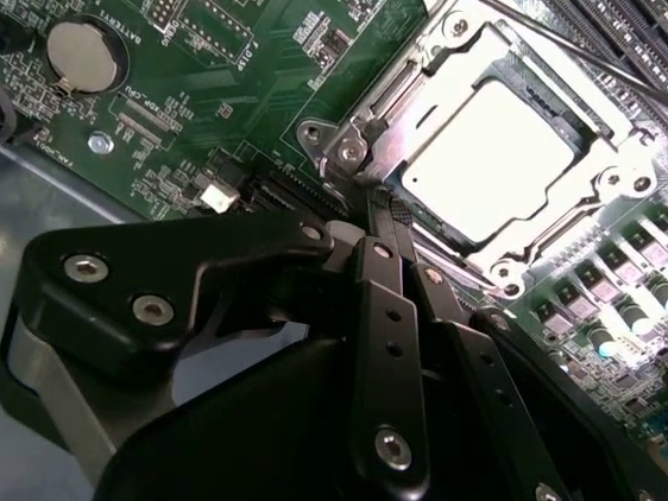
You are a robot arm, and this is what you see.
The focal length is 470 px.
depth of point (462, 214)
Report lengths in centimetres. 15.2 centimetres
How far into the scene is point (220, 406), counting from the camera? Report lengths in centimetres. 6.9 centimetres
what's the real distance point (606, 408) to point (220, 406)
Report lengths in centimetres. 20.2 centimetres
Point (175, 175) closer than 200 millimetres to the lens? Yes
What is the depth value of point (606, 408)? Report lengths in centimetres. 20.8 centimetres
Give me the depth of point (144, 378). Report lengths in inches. 2.8 inches
